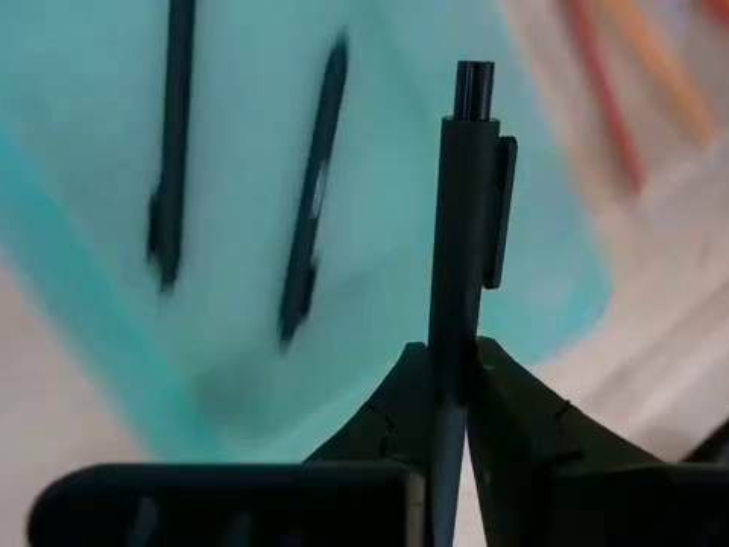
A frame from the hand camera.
Query: how far the spot at 116,151 from the black pen at 465,213
(in inches) Digits only.
Result: 6.9
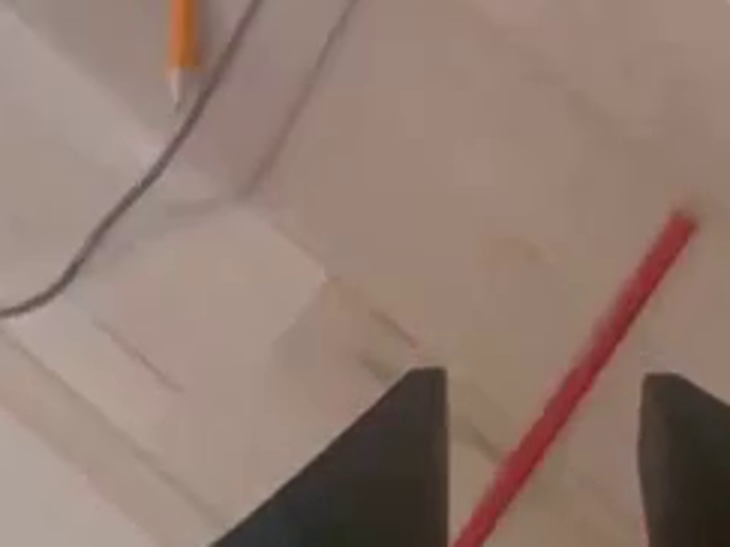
Query: how far the spot at 647,311 from the red pencil at 572,395
(in inches) Digits only.
Result: 1.4
